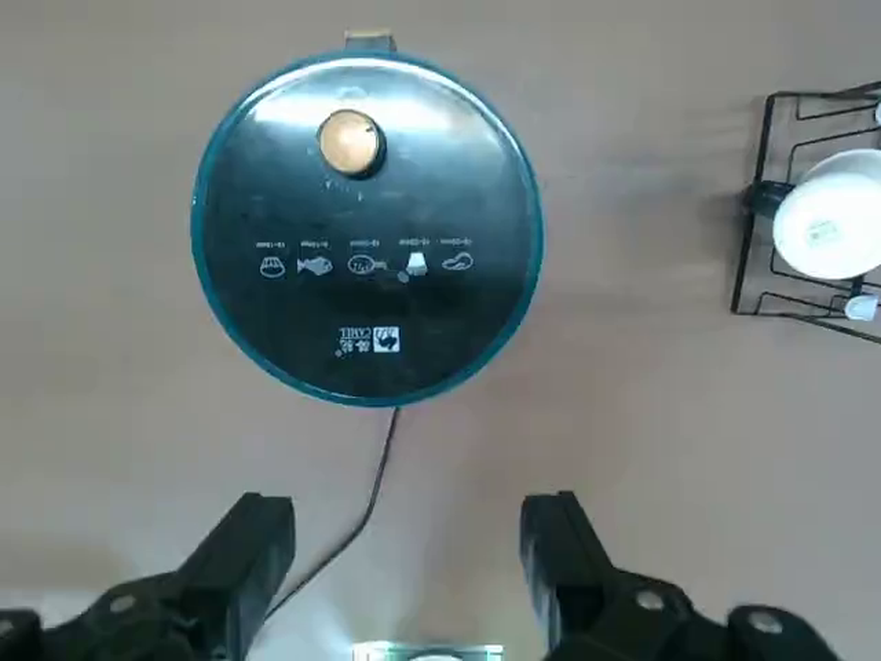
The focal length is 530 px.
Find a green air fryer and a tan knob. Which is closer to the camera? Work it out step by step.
Green air fryer: pixel (368, 226), depth ≈ 31.1 cm
Tan knob: pixel (350, 143), depth ≈ 28.2 cm
Depths: 28.2 < 31.1
Answer: tan knob
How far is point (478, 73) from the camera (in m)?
0.534
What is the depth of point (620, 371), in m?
0.610
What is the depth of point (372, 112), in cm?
29.6
